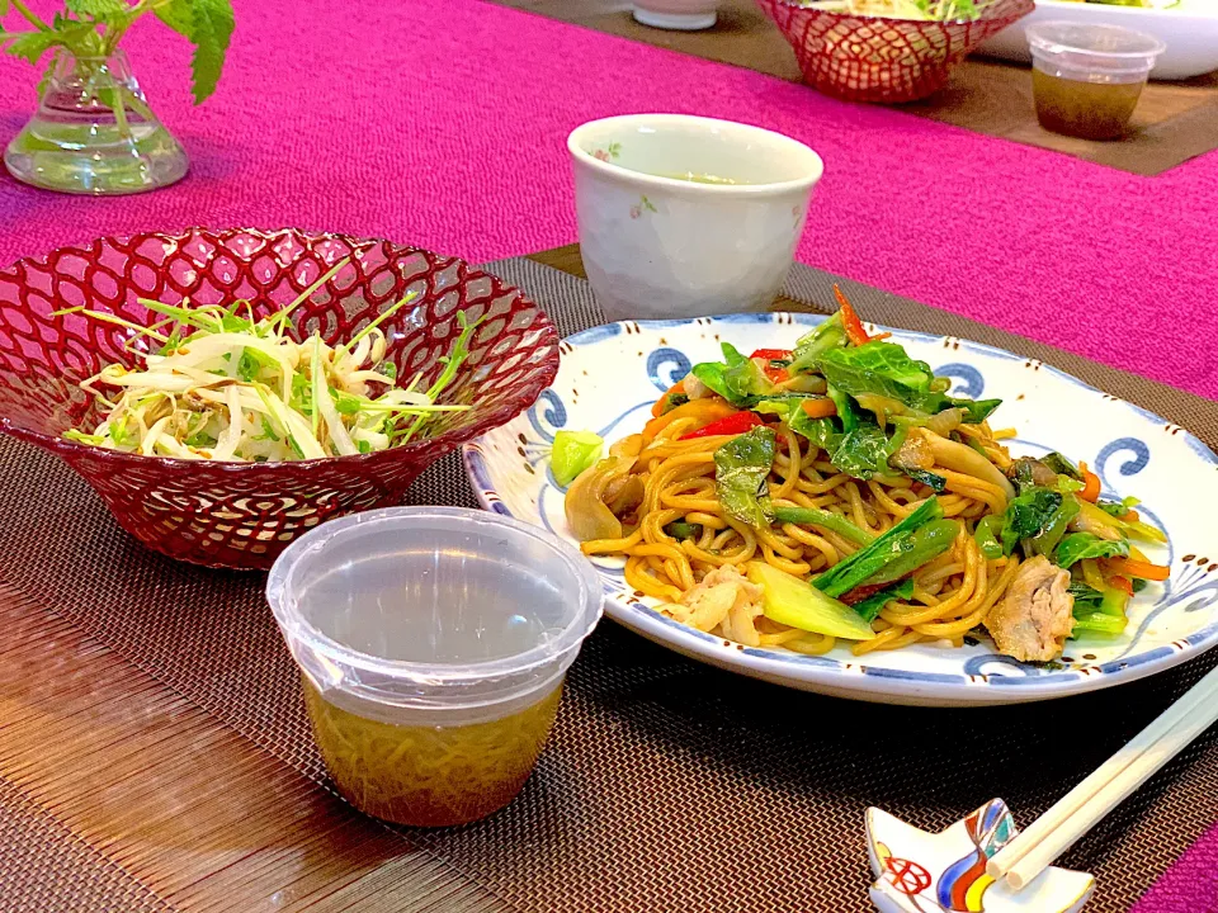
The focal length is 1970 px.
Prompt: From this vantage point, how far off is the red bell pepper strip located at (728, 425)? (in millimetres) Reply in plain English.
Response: From the lens, the red bell pepper strip located at (728, 425) is about 576 millimetres away.

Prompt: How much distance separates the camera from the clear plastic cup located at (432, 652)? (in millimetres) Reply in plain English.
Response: The camera sees the clear plastic cup located at (432, 652) at a depth of 467 millimetres.

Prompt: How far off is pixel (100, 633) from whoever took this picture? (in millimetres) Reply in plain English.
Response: The range from the camera to pixel (100, 633) is 508 millimetres.

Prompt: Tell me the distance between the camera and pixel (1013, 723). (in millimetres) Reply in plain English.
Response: The picture puts pixel (1013, 723) at a depth of 508 millimetres.

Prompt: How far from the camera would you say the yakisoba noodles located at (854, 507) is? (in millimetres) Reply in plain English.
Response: The yakisoba noodles located at (854, 507) have a depth from the camera of 558 millimetres.

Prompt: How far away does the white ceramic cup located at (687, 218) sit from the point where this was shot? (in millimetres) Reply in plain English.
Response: The white ceramic cup located at (687, 218) appears at a camera distance of 664 millimetres.

